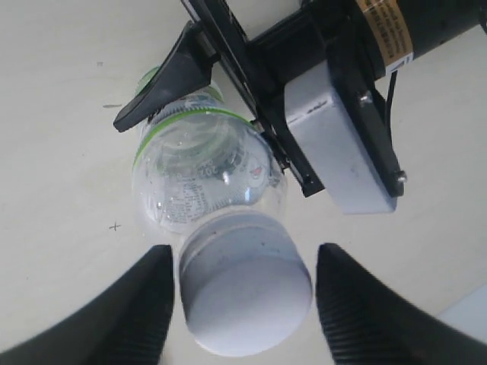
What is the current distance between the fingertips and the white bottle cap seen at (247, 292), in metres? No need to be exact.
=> I estimate 0.01m.
